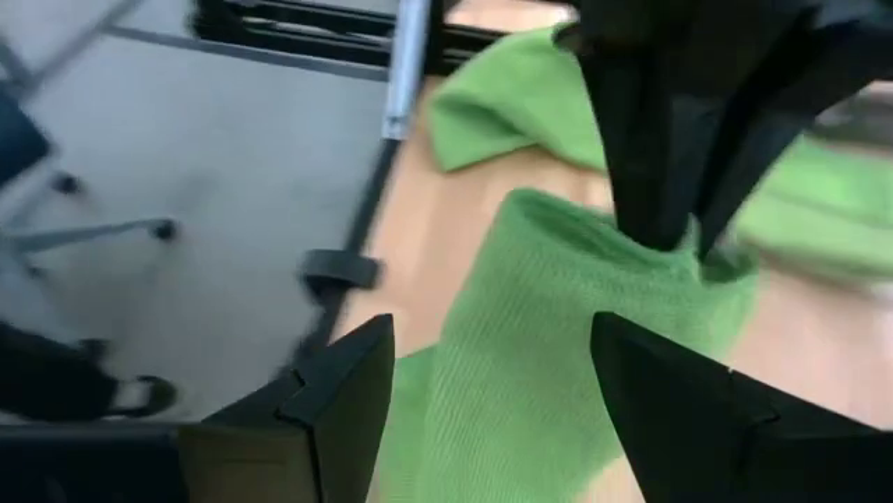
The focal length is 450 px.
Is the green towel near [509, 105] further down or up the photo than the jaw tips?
up
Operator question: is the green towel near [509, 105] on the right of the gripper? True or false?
true
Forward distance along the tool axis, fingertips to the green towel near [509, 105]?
0.332 metres
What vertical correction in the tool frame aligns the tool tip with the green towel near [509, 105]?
0.038 metres up
